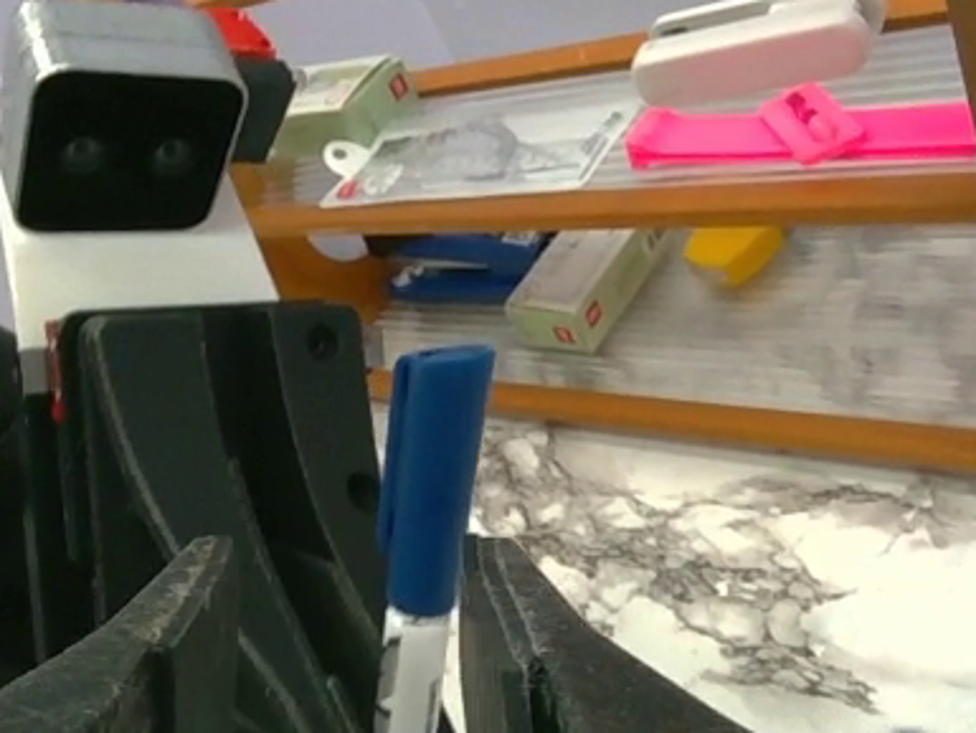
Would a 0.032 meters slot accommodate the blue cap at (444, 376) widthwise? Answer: yep
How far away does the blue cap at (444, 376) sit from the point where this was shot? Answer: Estimated at 15.0 centimeters.
